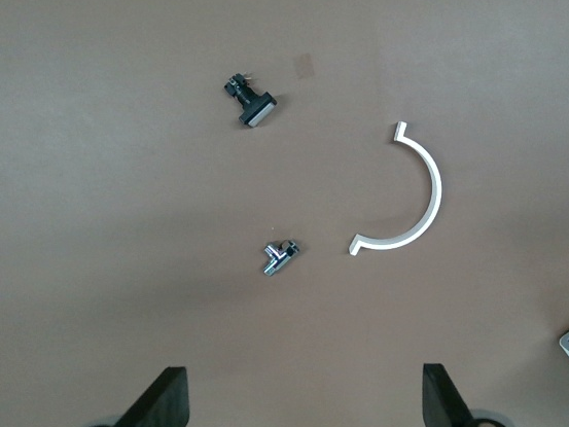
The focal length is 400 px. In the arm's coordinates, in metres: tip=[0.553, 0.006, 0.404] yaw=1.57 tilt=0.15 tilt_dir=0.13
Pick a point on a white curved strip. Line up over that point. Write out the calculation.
White curved strip: pixel (362, 242)
Going straight down, the gripper lands at: (318, 199)
Gap right in the picture ~ 0.060 m
Gap up in the picture ~ -0.062 m
Picture right, in the arm's axes = (cos(yaw), sin(yaw)) = (cos(1.57), sin(1.57)) = (0.001, 1.000)
Picture up, in the arm's axes = (-sin(yaw), cos(yaw)) = (-1.000, 0.001)
Move = gap right * picture right + gap up * picture up = 0.060 * (0.001, 1.000) + (-0.062) * (-1.000, 0.001) = (0.062, 0.060) m
New position = tip + move = (0.553, 0.006) + (0.062, 0.060) = (0.615, 0.066) m
Distance to move = sqrt(0.062**2 + 0.060**2) = 0.086 m
Already lined up (within 0.02 m)? 0.086 >= 0.02, so no
